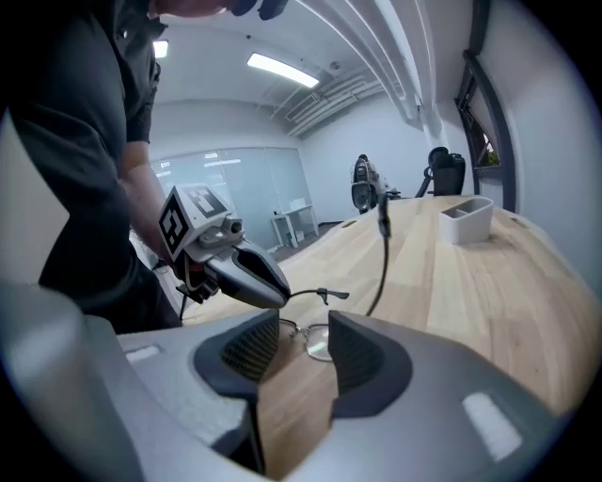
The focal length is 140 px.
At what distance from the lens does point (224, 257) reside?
15.6 centimetres

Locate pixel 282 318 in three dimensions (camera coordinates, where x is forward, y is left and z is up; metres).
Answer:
(0.222, 0.034, -0.140)

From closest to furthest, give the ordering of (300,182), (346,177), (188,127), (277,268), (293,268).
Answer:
(277,268), (293,268), (188,127), (346,177), (300,182)

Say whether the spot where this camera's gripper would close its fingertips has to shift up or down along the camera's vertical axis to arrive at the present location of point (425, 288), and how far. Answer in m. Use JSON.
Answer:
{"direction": "down", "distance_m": 0.031}

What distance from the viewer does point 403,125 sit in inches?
74.86

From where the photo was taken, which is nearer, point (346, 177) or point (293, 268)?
point (293, 268)

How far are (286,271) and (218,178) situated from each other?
9.195 ft

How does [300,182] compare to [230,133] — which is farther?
[300,182]

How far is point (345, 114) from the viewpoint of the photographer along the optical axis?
250.5 centimetres

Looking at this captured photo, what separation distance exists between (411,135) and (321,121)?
6.920ft

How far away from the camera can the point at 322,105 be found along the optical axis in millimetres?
2335

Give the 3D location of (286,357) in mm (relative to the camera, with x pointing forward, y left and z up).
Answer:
(151, 21, -156)

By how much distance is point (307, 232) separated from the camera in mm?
3680

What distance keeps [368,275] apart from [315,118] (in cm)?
365.7

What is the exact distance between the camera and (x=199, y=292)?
0.575ft

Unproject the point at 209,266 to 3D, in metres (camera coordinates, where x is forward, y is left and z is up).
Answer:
(0.137, 0.102, -0.033)

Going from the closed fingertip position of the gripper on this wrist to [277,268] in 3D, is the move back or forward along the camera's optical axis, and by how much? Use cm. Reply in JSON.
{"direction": "forward", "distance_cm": 9.3}

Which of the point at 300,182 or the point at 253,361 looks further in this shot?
the point at 300,182

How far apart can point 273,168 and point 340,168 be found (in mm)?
1567

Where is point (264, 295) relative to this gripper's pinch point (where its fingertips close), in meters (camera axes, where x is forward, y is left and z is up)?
(0.040, 0.035, -0.011)

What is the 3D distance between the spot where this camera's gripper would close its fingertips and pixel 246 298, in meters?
0.074

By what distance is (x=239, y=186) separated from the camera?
104.66 inches

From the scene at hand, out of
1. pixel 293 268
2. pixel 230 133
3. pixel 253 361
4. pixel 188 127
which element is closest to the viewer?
pixel 253 361

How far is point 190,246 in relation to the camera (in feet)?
0.432

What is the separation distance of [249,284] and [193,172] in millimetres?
2965

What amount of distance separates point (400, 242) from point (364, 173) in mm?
2269

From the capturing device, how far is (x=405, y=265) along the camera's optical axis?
0.256 meters
